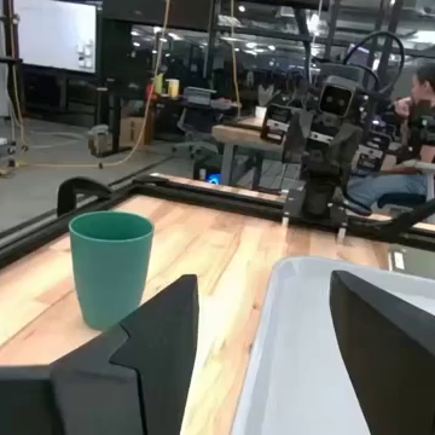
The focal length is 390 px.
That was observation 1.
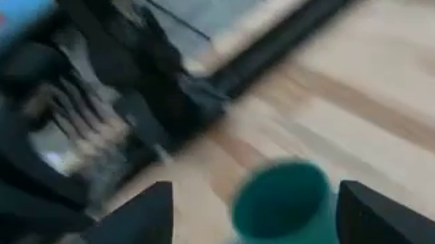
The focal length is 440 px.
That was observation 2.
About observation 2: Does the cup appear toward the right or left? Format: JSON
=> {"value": "right"}
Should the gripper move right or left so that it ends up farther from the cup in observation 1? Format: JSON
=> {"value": "right"}
